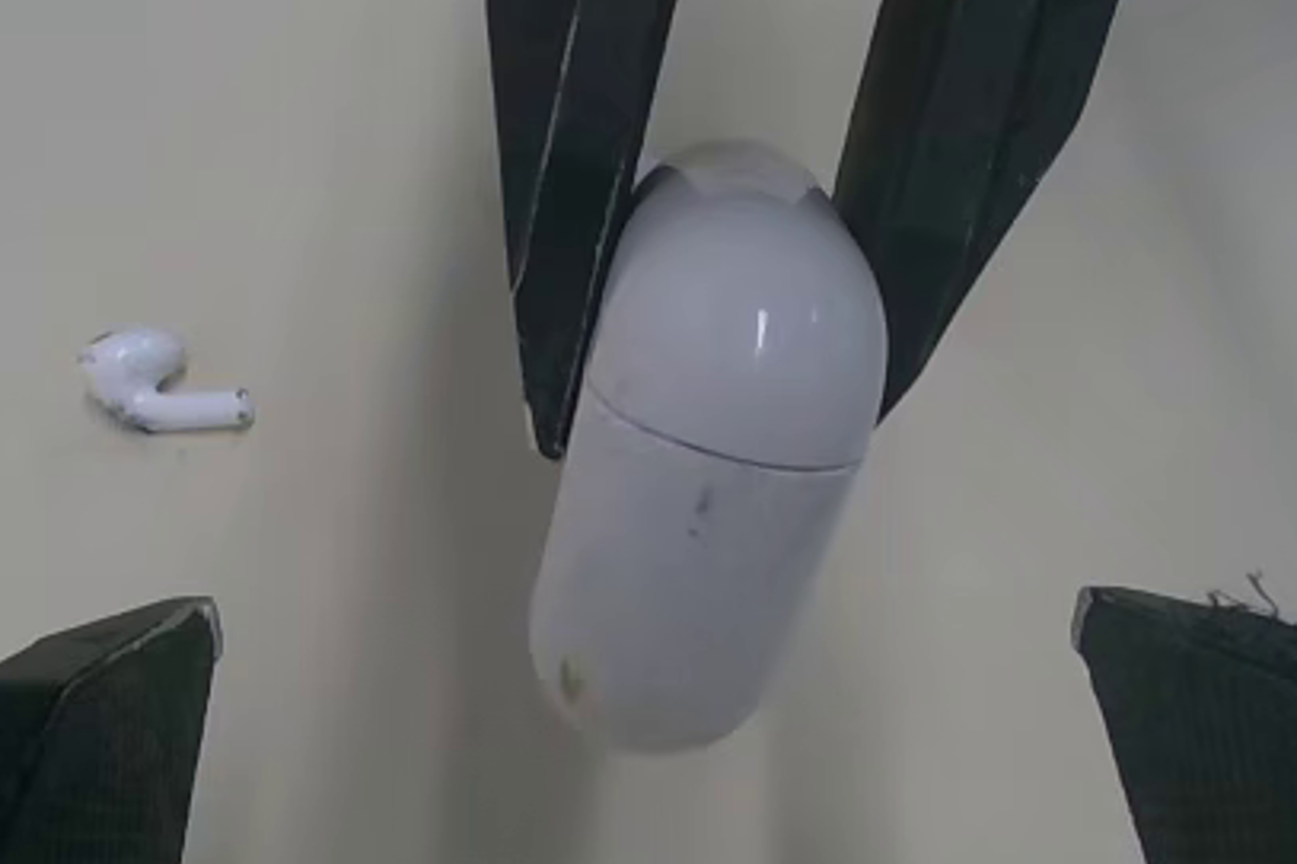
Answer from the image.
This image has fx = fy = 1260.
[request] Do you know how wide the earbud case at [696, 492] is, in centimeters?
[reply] 2.0 centimeters
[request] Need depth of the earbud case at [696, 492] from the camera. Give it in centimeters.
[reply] 8.3 centimeters
